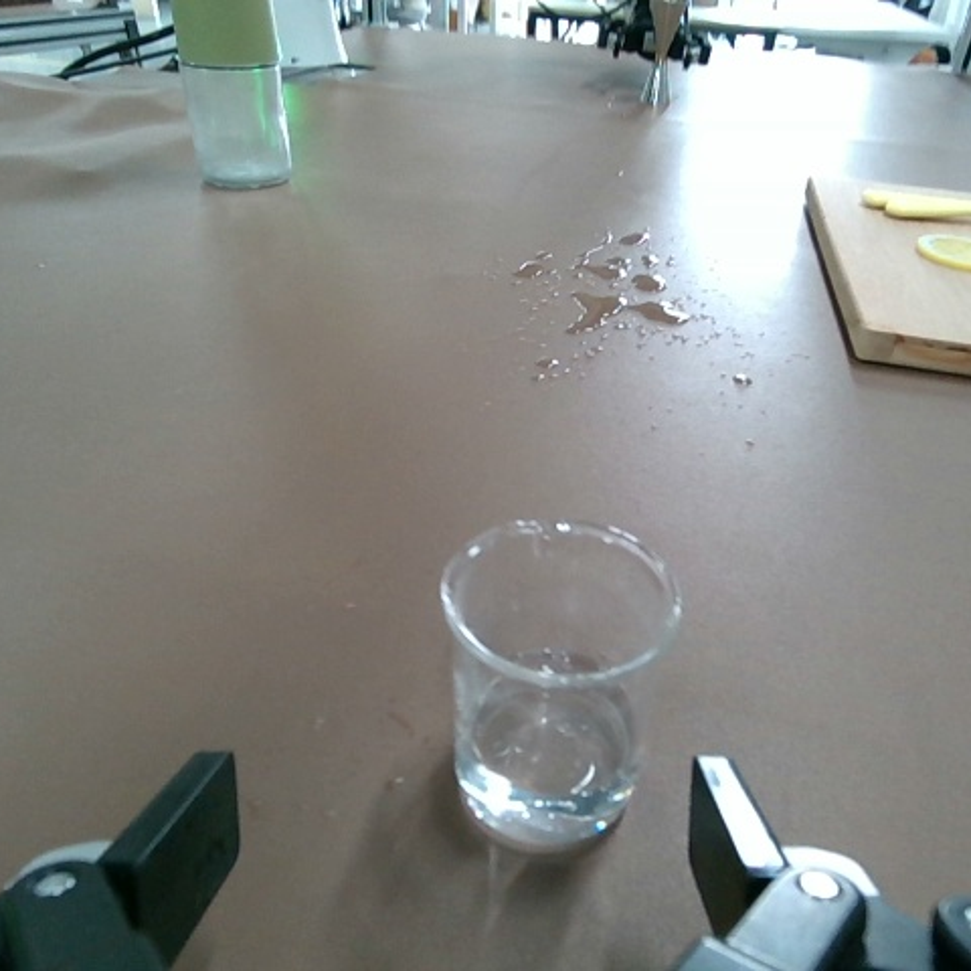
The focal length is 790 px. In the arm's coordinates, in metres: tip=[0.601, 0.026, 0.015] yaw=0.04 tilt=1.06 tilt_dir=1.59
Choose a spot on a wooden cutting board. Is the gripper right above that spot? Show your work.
Wooden cutting board: pixel (915, 312)
Where the gripper would land: (472, 833)
Gap right in the image ≈ 0.219 m
Gap up in the image ≈ 0.278 m
Image right, in the arm's axes = (cos(yaw), sin(yaw)) = (cos(0.04), sin(0.04)) = (0.999, 0.040)
Image up, in the arm's axes = (-sin(yaw), cos(yaw)) = (-0.040, 0.999)
Move = gap right × image right + gap up × image up = 0.219 × (0.999, 0.040) + 0.278 × (-0.040, 0.999) = (0.208, 0.286) m
Target = tip + move = (0.601, 0.026) + (0.208, 0.286) = (0.809, 0.312) m
Length of the move = √(0.208² + 0.286²) = 0.354 m
Lined up (within 0.02 m)? 0.354 ≥ 0.02, so no
